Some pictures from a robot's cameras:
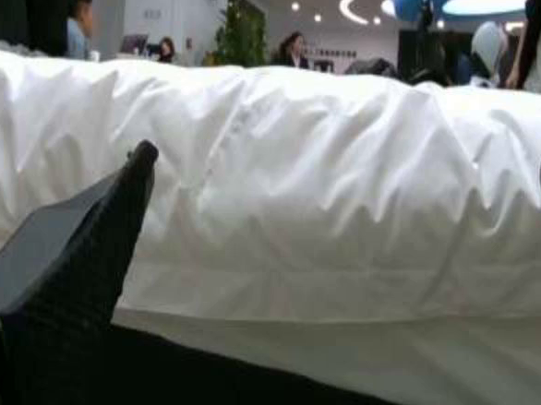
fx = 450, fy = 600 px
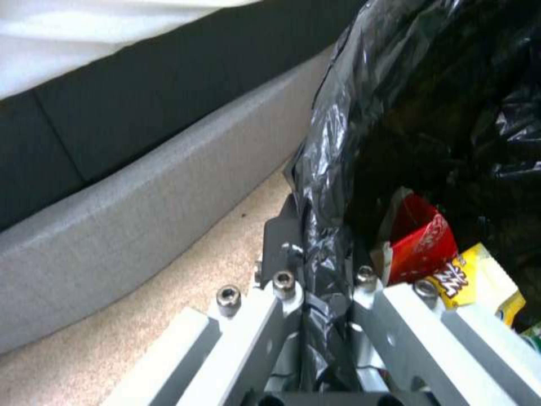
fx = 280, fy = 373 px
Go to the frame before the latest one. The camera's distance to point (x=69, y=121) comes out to 52.4 cm.
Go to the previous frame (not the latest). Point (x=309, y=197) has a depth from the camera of 39.4 cm.
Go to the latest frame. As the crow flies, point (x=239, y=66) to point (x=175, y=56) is 11.7 cm.
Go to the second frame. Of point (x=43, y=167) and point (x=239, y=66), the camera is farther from point (x=239, y=66).
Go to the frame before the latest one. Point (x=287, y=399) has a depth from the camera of 48.6 cm.
